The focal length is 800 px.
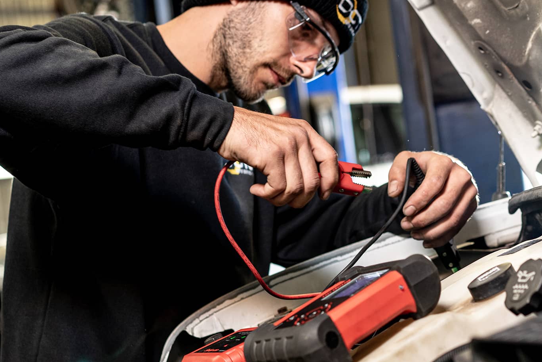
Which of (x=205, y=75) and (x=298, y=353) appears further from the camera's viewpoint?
(x=205, y=75)

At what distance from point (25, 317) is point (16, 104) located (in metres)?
0.52

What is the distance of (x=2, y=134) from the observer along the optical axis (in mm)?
1298

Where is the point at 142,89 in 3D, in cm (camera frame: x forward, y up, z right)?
(123, 14, -19)

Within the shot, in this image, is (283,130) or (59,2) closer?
(283,130)

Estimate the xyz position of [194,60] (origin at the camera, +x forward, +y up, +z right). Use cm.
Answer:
(186, 27, -17)

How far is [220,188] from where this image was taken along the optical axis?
175cm

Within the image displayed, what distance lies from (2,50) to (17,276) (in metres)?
0.53

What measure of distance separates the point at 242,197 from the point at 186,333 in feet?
1.73

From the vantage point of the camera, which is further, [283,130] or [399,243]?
[399,243]

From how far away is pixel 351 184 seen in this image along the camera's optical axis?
1336 millimetres

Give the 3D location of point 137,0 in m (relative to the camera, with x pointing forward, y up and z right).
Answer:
(4.38, 0.95, -0.70)

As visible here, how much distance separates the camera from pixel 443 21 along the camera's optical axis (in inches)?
66.6

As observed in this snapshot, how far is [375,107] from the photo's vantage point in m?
6.49

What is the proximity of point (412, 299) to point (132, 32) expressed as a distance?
106 centimetres

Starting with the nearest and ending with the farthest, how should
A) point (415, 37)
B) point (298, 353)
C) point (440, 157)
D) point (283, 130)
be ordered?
1. point (298, 353)
2. point (283, 130)
3. point (440, 157)
4. point (415, 37)

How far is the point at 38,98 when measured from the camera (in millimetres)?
1247

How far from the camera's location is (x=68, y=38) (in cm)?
150

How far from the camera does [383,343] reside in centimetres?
99

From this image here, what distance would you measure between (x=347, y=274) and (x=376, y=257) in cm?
25

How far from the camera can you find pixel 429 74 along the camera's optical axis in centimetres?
359

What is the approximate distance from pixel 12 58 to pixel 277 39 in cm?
70

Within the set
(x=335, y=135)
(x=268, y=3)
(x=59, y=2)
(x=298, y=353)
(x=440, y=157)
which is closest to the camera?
(x=298, y=353)
